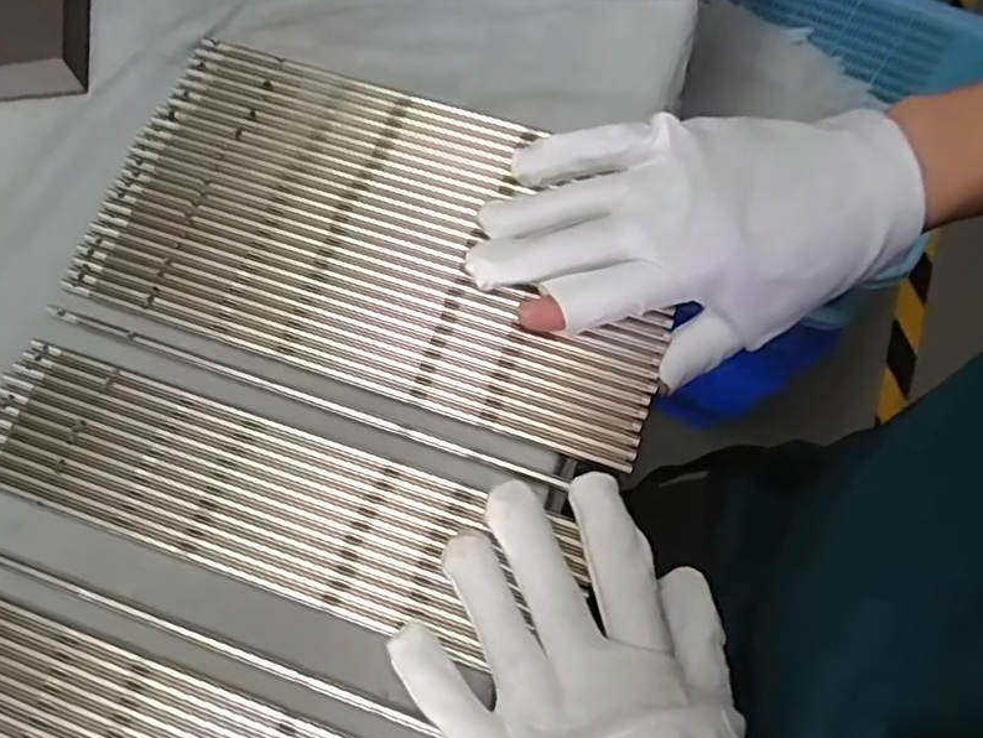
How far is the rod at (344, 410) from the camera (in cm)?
29.8
